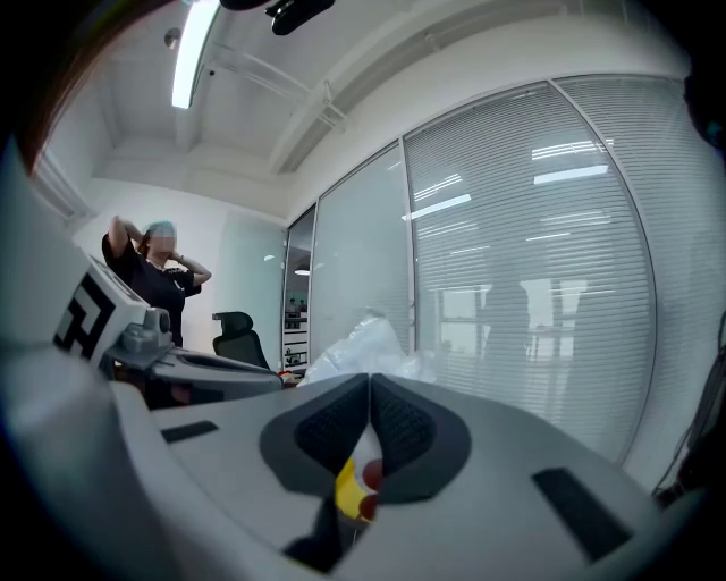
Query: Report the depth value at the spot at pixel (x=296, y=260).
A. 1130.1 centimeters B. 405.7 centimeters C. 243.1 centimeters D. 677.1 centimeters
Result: C
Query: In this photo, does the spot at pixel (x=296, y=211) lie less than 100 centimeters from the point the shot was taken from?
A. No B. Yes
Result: A
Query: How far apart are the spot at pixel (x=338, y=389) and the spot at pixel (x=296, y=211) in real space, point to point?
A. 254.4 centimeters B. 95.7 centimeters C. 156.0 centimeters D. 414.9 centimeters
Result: A
